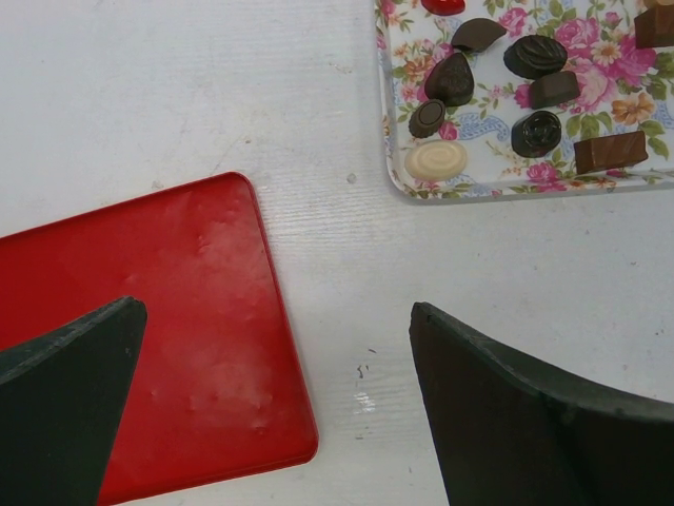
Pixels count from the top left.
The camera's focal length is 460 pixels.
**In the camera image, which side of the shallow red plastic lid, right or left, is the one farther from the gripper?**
left

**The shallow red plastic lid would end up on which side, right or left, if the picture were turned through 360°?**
left

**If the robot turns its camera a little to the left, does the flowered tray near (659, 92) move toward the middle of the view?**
no

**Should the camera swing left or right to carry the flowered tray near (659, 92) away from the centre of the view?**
left

